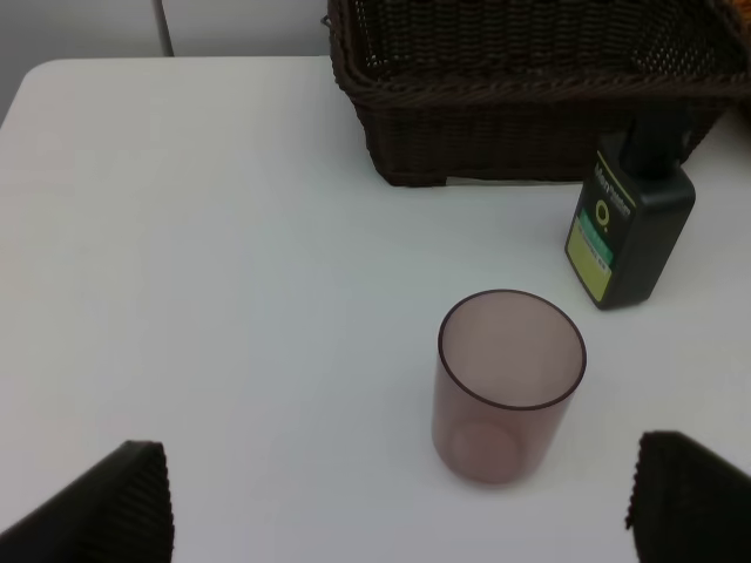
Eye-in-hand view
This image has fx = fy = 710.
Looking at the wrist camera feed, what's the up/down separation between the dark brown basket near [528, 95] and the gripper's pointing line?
0.4 inches up
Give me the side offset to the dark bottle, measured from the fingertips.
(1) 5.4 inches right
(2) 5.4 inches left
1
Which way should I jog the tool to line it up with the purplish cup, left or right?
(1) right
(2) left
1
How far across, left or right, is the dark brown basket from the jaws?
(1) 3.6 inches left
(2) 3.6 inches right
2
